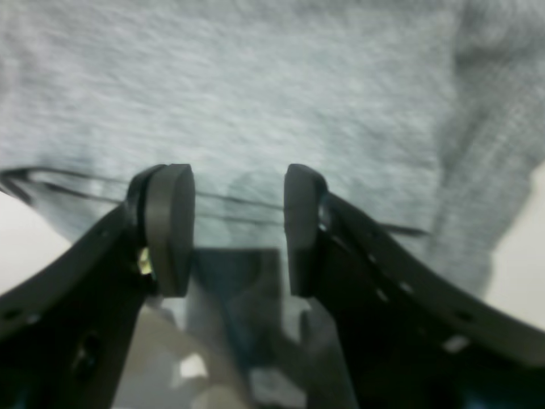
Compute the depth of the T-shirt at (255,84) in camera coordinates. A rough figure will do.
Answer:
~14cm
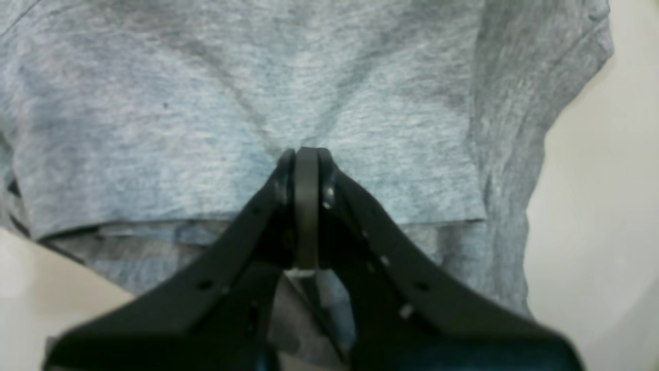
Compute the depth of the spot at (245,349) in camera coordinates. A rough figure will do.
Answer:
~4cm
